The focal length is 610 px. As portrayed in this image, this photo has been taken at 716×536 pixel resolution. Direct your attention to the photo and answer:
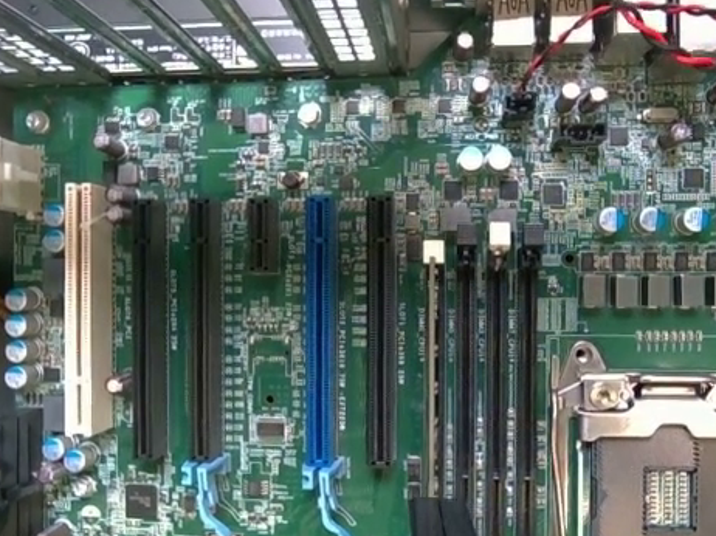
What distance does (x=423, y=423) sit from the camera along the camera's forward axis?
20.6 centimetres

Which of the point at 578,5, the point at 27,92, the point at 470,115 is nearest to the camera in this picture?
the point at 578,5

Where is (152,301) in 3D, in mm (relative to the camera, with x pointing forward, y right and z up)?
(217, -72, -12)

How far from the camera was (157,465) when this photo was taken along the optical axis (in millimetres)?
220

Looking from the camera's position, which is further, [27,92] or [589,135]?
[27,92]

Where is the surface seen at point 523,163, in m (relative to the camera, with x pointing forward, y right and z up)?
(0.205, 0.056, 0.035)

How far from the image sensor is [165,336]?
0.220 meters

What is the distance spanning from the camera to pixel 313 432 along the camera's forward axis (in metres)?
0.202

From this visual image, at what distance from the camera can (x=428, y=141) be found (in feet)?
0.689

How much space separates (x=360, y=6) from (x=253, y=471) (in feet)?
0.507

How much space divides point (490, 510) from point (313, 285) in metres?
0.096

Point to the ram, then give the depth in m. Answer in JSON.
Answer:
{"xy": [433, 375], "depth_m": 0.202}

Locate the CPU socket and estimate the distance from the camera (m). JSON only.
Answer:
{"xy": [671, 490], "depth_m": 0.193}

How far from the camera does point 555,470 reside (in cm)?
19.7

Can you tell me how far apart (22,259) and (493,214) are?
17.0 cm

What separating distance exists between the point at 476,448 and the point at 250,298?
0.094 metres

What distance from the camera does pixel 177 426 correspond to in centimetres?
21.9

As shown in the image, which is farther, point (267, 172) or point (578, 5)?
point (267, 172)

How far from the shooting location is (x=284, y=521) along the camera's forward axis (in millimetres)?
212
